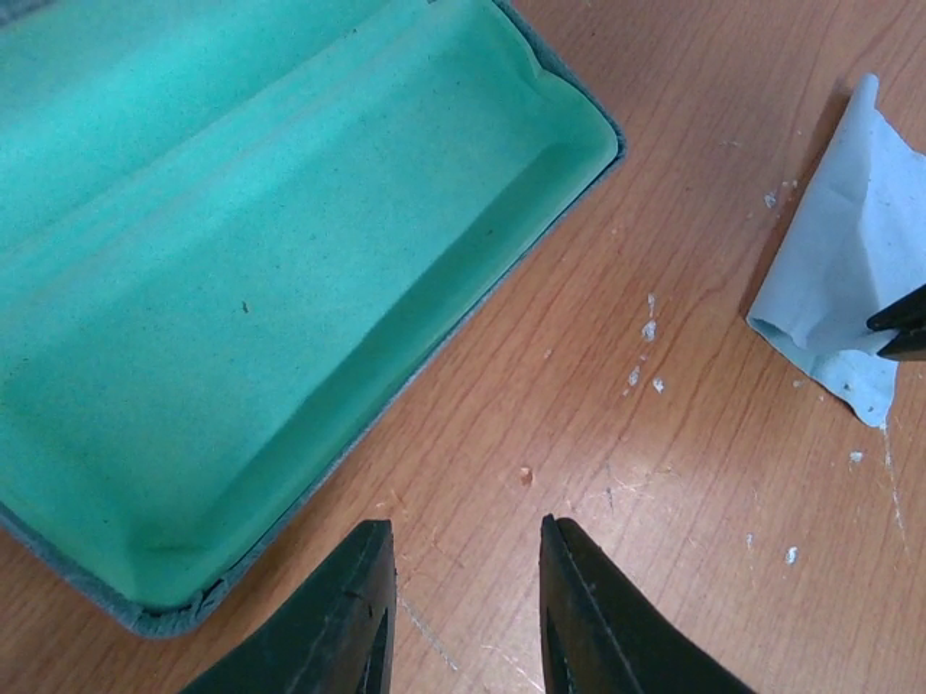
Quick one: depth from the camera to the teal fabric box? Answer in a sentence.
The teal fabric box appears at a camera distance of 12.8 cm.
